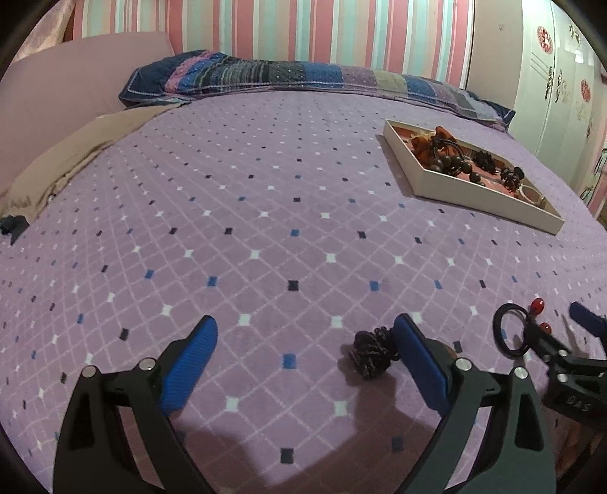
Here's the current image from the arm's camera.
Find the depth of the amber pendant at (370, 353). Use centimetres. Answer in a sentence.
The amber pendant at (370, 353) sits about 10.2 centimeters away.

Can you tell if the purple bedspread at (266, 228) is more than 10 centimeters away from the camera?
Yes

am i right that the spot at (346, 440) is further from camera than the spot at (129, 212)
No

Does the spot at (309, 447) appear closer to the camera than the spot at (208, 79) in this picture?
Yes

